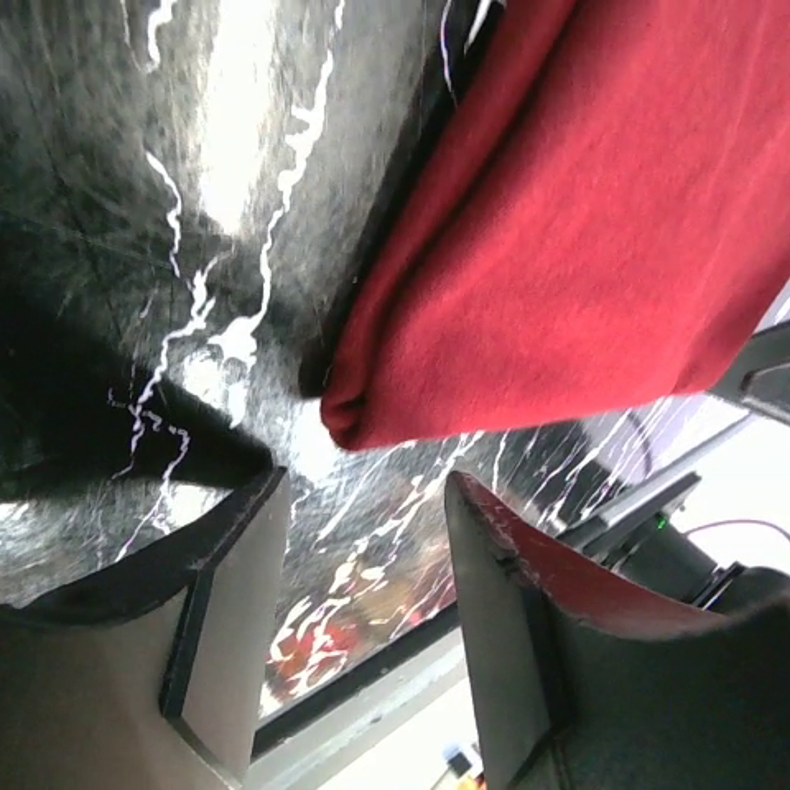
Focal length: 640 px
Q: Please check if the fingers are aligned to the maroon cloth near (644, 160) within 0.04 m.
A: Nope
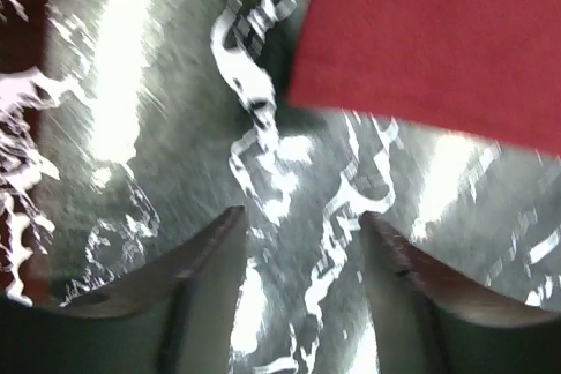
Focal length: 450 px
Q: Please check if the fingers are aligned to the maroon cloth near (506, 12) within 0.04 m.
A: Nope
